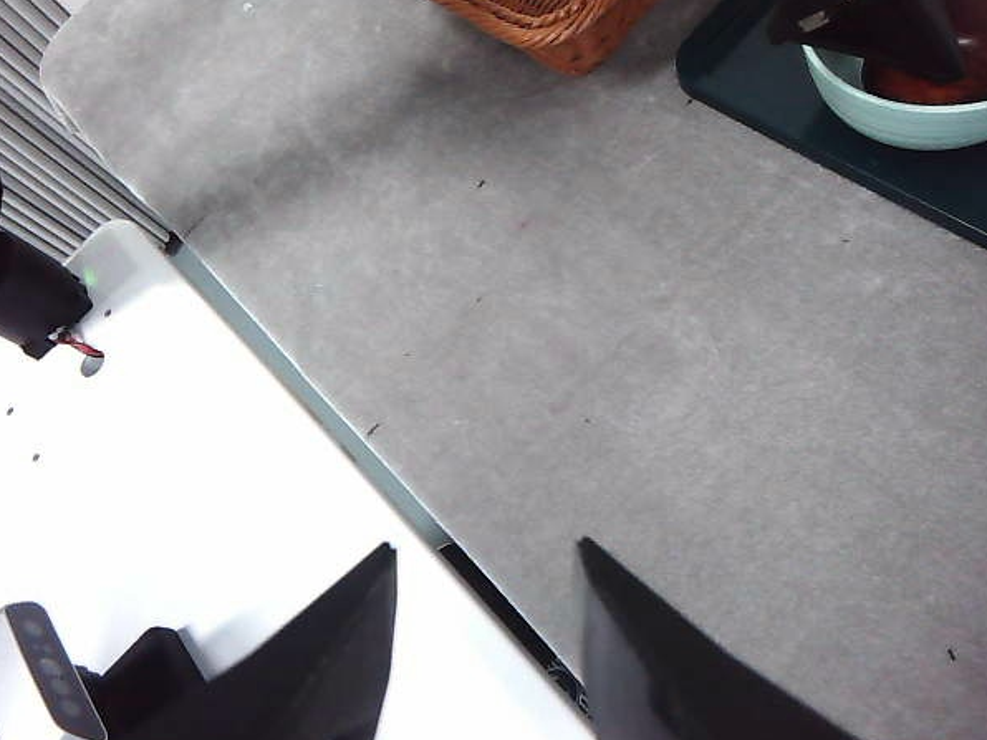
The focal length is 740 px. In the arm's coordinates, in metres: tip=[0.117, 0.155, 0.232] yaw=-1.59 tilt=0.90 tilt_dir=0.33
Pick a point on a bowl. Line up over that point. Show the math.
Bowl: at (916, 115)
Spot straight below the gripper: (687, 682)
Gap right in the picture ≈ 0.120 m
Gap up in the picture ≈ 0.202 m
Picture right, in the arm's axes = (cos(yaw), sin(yaw)) = (cos(-1.59), sin(-1.59)) = (-0.019, -1.000)
Picture up, in the arm's axes = (-sin(yaw), cos(yaw)) = (1.000, -0.019)
Move = gap right × picture right + gap up × picture up = 0.120 × (-0.019, -1.000) + 0.202 × (1.000, -0.019) = (0.200, -0.124) m
Target = tip + move = (0.117, 0.155) + (0.200, -0.124) = (0.317, 0.031) m
Distance to move = √(0.200² + (-0.124)²) = 0.235 m
Lined up before the move (within 0.02 m)? 0.235 ≥ 0.02, so no
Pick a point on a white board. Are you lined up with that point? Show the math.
White board: at (139, 489)
Spot straight below the gripper: (687, 682)
Gap right in the picture ≈ -0.300 m
Gap up in the picture ≈ 0.110 m
Picture right, in the arm's axes = (cos(yaw), sin(yaw)) = (cos(-1.59), sin(-1.59)) = (-0.019, -1.000)
Picture up, in the arm's axes = (-sin(yaw), cos(yaw)) = (1.000, -0.019)
Move = gap right × picture right + gap up × picture up = -0.300 × (-0.019, -1.000) + 0.110 × (1.000, -0.019) = (0.116, 0.298) m
Target = tip + move = (0.117, 0.155) + (0.116, 0.298) = (0.233, 0.453) m
Distance to move = √(0.116² + 0.298²) = 0.320 m
Lined up (within 0.02 m)? 0.320 ≥ 0.02, so no
